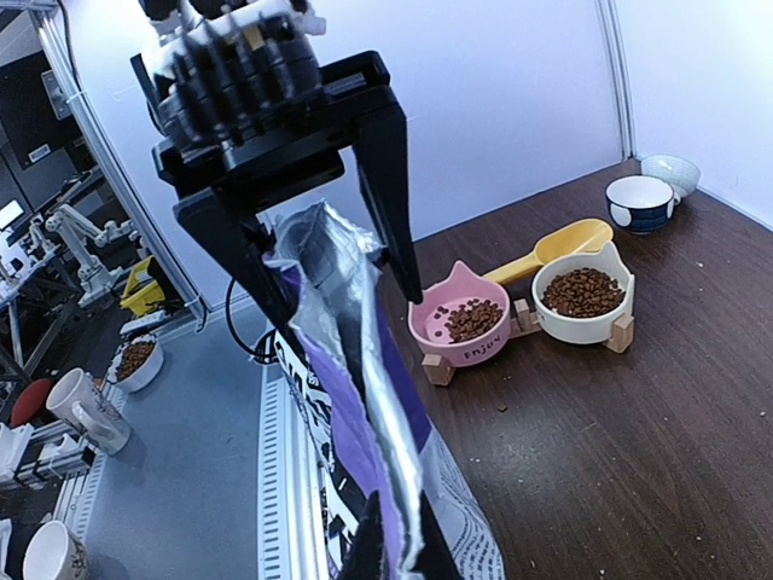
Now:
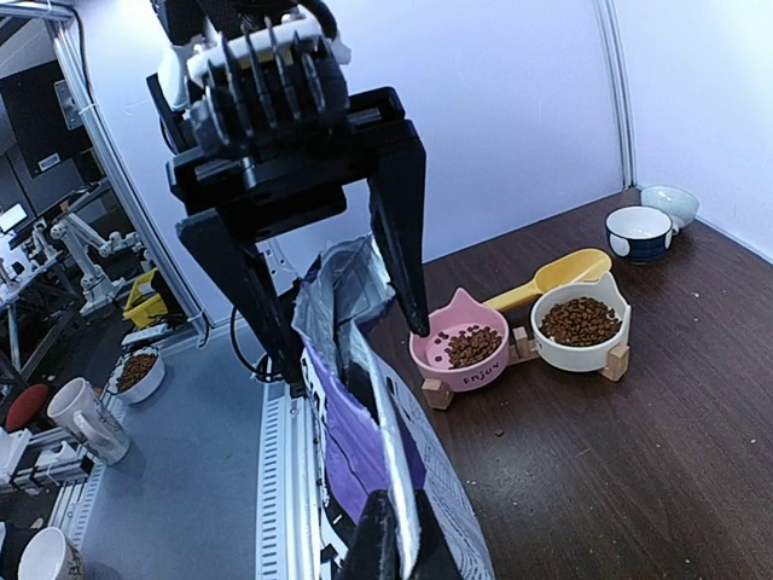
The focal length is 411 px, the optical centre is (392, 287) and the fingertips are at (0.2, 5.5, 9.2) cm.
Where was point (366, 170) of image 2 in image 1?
[349, 139]
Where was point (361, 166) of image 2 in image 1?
[344, 135]
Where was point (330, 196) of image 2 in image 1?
[324, 162]
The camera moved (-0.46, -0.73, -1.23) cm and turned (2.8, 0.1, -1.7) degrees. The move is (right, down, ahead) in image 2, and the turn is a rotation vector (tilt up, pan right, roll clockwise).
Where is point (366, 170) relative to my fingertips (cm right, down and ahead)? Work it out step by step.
In image 1: (349, 139)
Lens distortion: too large to triangulate
Depth: about 16.4 cm
Right of the camera = (x - centre x) * depth / focal length = (366 - 392) * 16.4 / 411 = -1.0 cm
Down from the camera = (y - centre y) * depth / focal length = (170 - 287) * 16.4 / 411 = -4.7 cm
From the fingertips = (right, down, depth) - fingertips = (-1.0, -4.7, 16.4) - (0.2, 5.5, 9.2) = (-1.2, -10.2, 7.2) cm
Would the fingertips close on that exact spot? no
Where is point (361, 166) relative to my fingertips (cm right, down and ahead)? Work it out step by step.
In image 1: (344, 135)
Lens distortion: too large to triangulate
Depth: about 16.1 cm
Right of the camera: about -1.2 cm
Down from the camera: about -4.9 cm
From the fingertips = (right, down, depth) - fingertips = (-1.2, -4.9, 16.1) - (0.2, 5.5, 9.2) = (-1.4, -10.4, 6.9) cm
Would the fingertips close on that exact spot? no
